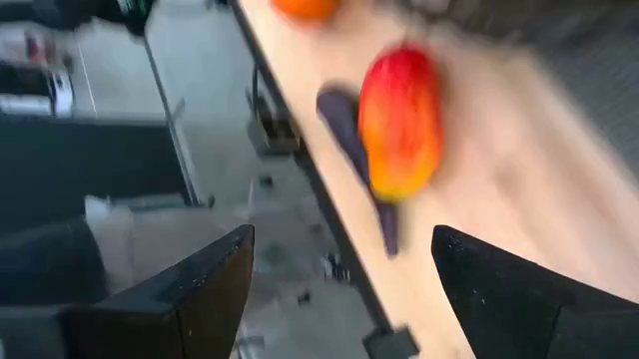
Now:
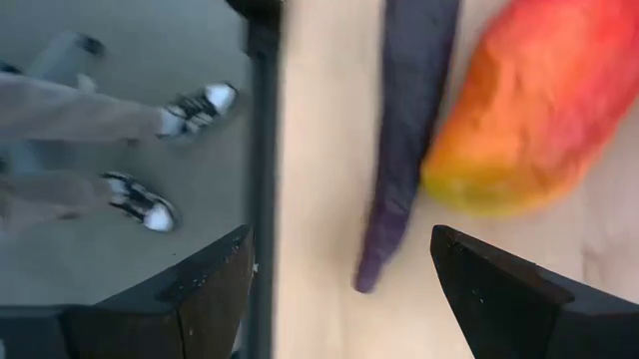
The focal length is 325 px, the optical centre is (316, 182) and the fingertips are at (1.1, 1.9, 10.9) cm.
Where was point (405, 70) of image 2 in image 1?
[351, 148]
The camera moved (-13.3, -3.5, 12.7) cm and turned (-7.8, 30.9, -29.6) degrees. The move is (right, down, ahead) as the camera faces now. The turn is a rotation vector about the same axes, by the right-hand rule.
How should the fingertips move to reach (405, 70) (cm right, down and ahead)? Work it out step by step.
In image 1: (351, 148)
Lens distortion: small
With the camera's turn undone = (351, 148) rotated by (7.8, -30.9, 29.6) degrees = (200, 75)
Disparity in x = 200 - 405 = -205 px
Pixels from centre = 200 - 316 = -116 px
Depth = (focal length * move right - pixels from centre * move ahead) / disparity = (325 * (-13.3) - (-116) * 12.7) / (-205) = (-4322.5 - (-1473.2)) / (-205) = -2849.3 / (-205) = 13.9 cm
Right of the camera = (x - centre x) * depth / focal length = (405 - 316) * 13.9 / 325 = 3.8 cm
Down from the camera = (y - centre y) * depth / focal length = (70 - 182) * 13.9 / 325 = -4.8 cm
Offset = (right, down, depth) - fingertips = (3.8, -4.8, 13.9) - (1.1, 1.9, 10.9) = (2.7, -6.7, 3.0) cm
If I closed now, would that point be between the fingertips? no
